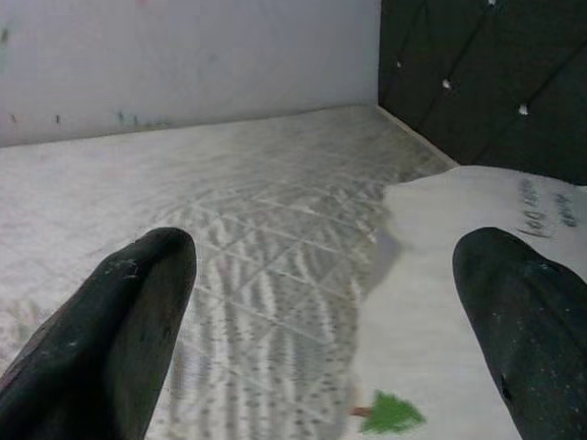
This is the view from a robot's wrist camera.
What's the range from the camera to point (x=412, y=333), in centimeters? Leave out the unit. 36.6
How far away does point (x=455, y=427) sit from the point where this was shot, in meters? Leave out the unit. 0.286
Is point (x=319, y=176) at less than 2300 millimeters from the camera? Yes.
